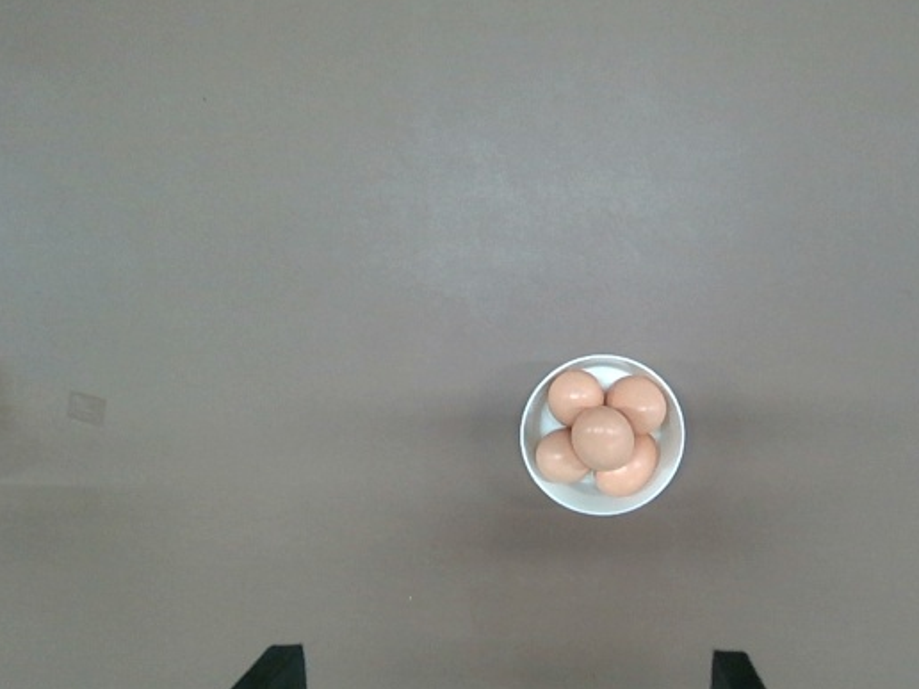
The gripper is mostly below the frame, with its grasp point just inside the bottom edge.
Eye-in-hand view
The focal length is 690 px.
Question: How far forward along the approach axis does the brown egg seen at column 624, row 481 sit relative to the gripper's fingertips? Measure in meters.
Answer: 0.340 meters

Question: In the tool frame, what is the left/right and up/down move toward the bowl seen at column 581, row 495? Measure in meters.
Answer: right by 0.030 meters; down by 0.043 meters

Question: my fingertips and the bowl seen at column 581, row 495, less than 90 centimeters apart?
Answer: yes

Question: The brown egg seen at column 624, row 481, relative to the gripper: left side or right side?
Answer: right

